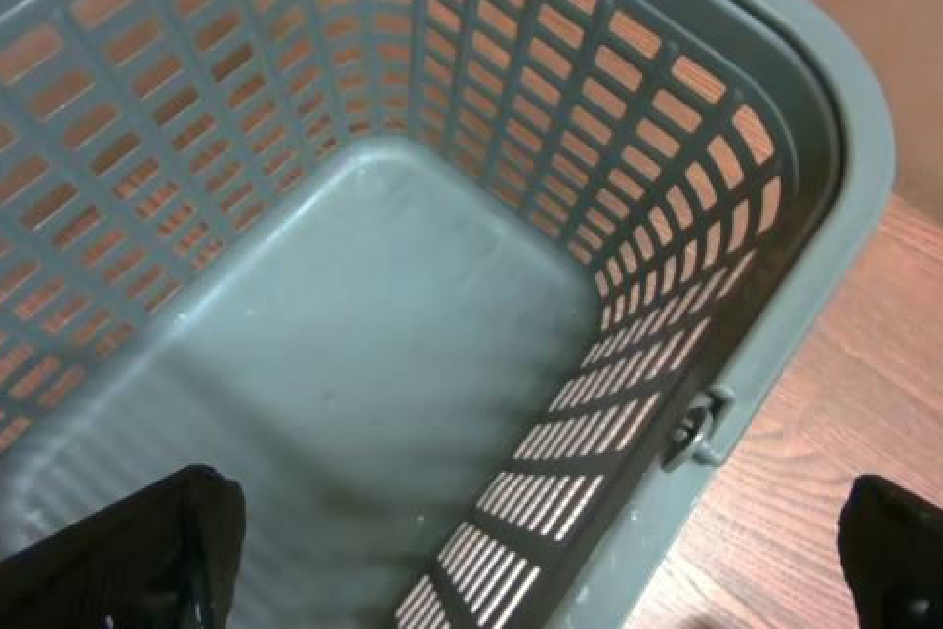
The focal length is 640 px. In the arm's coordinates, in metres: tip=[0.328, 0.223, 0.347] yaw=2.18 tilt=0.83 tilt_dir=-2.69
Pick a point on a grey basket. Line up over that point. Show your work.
Grey basket: pixel (397, 202)
Going straight down, the gripper lands at: (440, 515)
Error right in the picture ≈ -0.044 m
Error up in the picture ≈ 0.215 m
Picture right, in the arm's axes = (cos(yaw), sin(yaw)) = (cos(2.18), sin(2.18)) = (-0.572, 0.820)
Picture up, in the arm's axes = (-sin(yaw), cos(yaw)) = (-0.820, -0.572)
Move = error right * picture right + error up * picture up = -0.044 * (-0.572, 0.820) + 0.215 * (-0.820, -0.572) = (-0.151, -0.159) m
Target = tip + move = (0.328, 0.223) + (-0.151, -0.159) = (0.177, 0.064) m
Distance to move = sqrt((-0.151)^2 + (-0.159)^2) = 0.219 m
Lined up already (within 0.02 m)? 0.219 >= 0.02, so no
